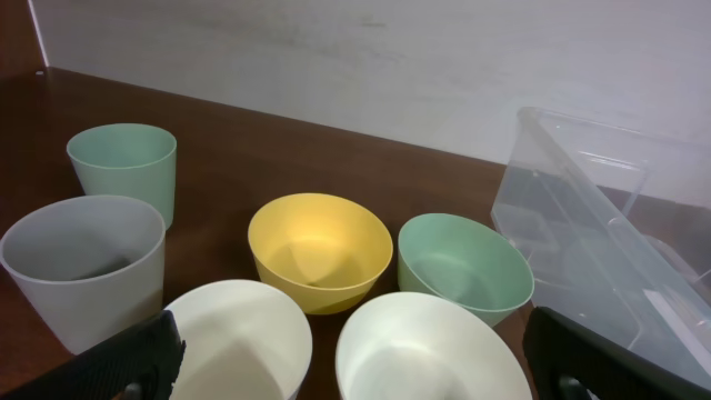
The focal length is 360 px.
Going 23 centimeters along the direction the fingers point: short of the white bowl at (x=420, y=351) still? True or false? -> False.
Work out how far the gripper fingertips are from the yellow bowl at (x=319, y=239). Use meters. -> 0.266 meters.
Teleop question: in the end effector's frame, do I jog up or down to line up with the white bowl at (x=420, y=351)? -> Down.
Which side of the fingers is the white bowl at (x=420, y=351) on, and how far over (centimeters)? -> Right 4.8 centimeters.
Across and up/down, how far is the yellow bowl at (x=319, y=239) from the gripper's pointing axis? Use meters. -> Left 0.037 meters, down 0.120 meters.
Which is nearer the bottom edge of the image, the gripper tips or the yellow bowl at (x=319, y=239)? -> The gripper tips.
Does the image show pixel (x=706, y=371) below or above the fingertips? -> Below.
